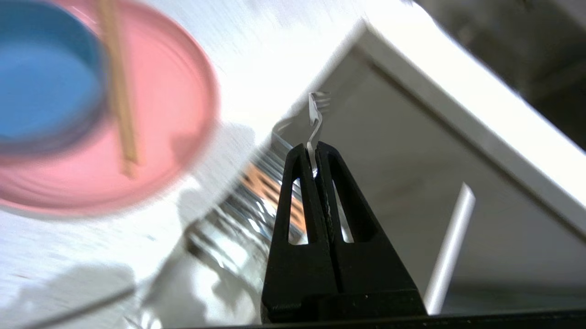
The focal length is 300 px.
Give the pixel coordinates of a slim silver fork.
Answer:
(314, 119)

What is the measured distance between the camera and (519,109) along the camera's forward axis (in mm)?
421

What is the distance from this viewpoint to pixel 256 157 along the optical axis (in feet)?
0.890

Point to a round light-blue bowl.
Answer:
[46, 95]
